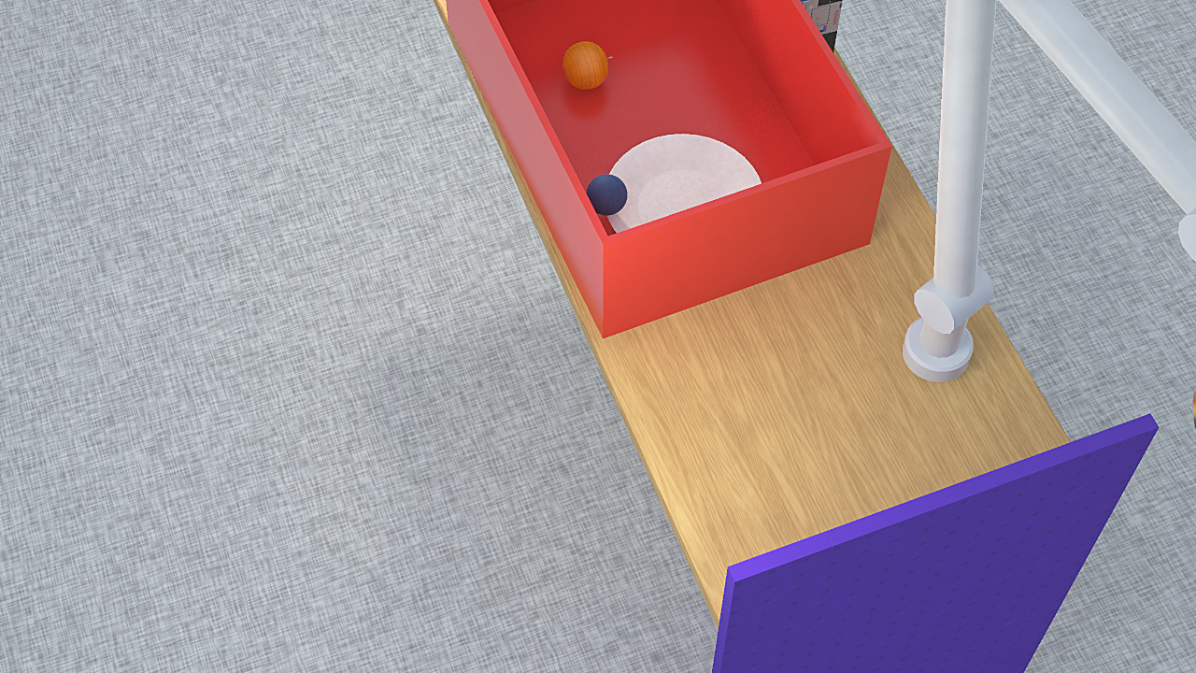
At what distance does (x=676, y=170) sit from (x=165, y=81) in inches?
53.17

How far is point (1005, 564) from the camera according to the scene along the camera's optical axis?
2313mm

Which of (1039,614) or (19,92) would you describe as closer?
(1039,614)

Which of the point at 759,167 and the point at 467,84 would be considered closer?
the point at 759,167

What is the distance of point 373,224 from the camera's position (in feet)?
10.833

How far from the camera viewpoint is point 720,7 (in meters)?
2.713

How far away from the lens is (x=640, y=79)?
264.0cm

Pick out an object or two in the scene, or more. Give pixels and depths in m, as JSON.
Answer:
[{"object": "ball", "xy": [607, 194], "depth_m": 2.438}]

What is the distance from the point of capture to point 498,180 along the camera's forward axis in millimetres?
3354

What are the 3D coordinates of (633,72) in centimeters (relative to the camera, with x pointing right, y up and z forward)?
(5.3, 38.8, 264.7)

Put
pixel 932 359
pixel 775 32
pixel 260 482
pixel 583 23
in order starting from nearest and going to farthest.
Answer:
pixel 932 359 < pixel 775 32 < pixel 583 23 < pixel 260 482

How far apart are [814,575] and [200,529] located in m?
1.275

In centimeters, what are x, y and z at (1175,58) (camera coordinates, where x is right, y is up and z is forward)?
(112.6, 54.1, 351.1)

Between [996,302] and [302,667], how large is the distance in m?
1.365

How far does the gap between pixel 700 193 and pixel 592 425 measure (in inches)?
26.57

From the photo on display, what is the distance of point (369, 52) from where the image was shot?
3517mm

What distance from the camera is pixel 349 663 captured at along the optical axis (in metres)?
2.857

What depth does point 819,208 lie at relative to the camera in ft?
7.741
